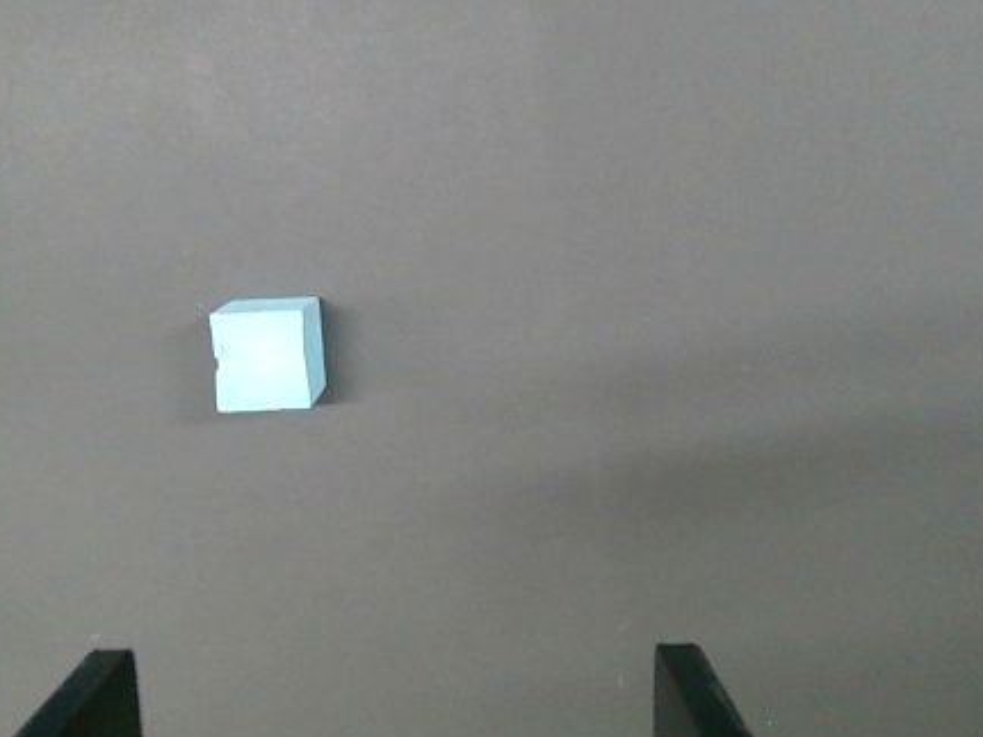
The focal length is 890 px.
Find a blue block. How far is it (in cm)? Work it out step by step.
Position in the image: (263, 338)
Edges: (264, 300), (271, 410)
Size in the image = √((271 - 264)² + (410 - 300)²) = 110 px
Physical size ≈ 6.7 cm
Distance from the camera = focal length · physical size / size in the image = 890 · 6.7 / 110 = 54.2 cm
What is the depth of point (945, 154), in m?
0.564
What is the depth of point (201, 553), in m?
0.630
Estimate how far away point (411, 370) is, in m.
0.599
